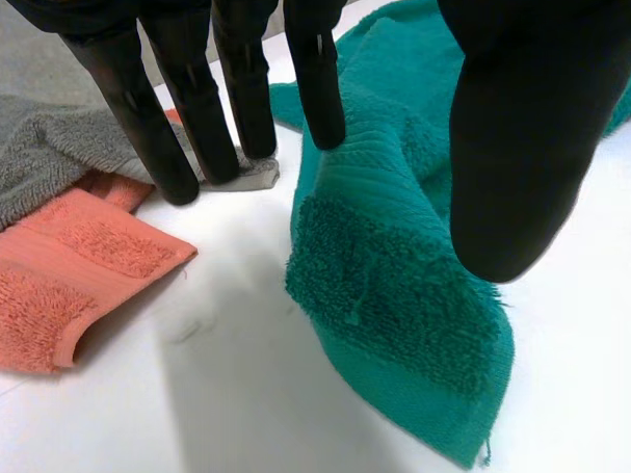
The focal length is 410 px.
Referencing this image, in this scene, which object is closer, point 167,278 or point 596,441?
point 596,441

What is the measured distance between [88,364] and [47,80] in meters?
0.568

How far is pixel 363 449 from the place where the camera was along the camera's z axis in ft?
0.507

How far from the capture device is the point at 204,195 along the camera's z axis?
308 millimetres

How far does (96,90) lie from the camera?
0.635 m

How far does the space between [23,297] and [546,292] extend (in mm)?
256

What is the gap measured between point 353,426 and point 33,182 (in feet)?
0.875

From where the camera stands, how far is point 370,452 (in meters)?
0.153

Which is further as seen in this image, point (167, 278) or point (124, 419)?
point (167, 278)

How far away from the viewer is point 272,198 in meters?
0.288

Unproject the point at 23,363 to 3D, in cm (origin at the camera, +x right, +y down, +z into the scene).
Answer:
(-14.4, 6.3, 19.8)

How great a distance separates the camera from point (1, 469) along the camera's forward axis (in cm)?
17.6

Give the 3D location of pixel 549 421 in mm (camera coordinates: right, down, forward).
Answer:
(85, 68, 147)

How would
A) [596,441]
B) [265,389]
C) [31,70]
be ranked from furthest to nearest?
[31,70] > [265,389] > [596,441]

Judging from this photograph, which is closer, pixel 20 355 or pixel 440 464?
pixel 440 464

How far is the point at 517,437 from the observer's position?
0.145m

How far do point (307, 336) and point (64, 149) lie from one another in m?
0.222

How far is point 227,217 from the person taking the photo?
280 mm

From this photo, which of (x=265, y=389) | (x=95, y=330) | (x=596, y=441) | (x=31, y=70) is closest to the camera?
(x=596, y=441)

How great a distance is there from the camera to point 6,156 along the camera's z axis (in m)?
0.274

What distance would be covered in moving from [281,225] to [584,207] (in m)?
0.172

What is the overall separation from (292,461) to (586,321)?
135 millimetres

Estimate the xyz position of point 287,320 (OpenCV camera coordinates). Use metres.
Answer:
(-0.014, 0.042, 0.205)
